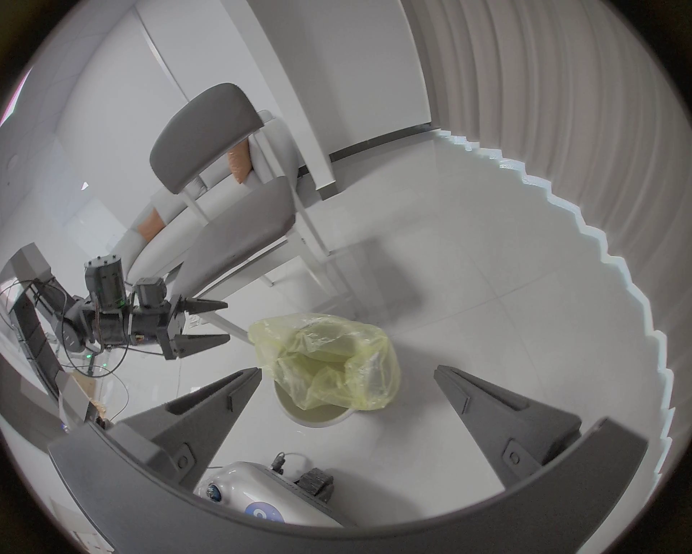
[request] am i right that the surface at <502, 323> is further from camera than the surface at <313, 175>
[reply] nope
[request] Depth-wise, how much farther is the surface at <396, 107> than the surface at <424, 373>? Measure in centimetres.
[reply] 85.0cm
[request] What's the distance from my viewpoint to the surface at <323, 235>? Measure in centimetres.
[reply] 101.2cm
[request] Is the surface at <356, 443> more distant from the camera than 25cm?
[reply] yep
